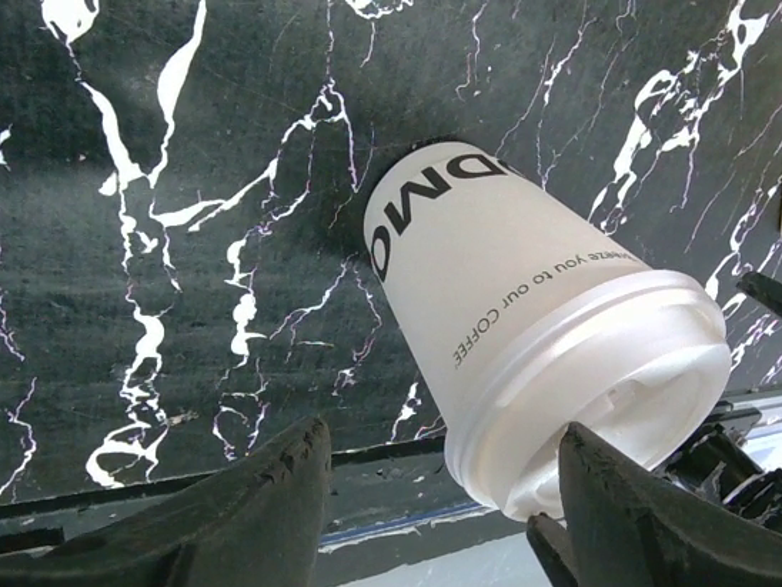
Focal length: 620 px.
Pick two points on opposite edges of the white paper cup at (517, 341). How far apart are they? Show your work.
Real size: about 7.6 cm
Endpoints: (445, 459), (589, 224)
Size in pixels = sqrt((589 - 445)^2 + (459 - 224)^2) = 276 px
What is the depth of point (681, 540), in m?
0.071
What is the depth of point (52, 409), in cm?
21.7
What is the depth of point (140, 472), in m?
0.257
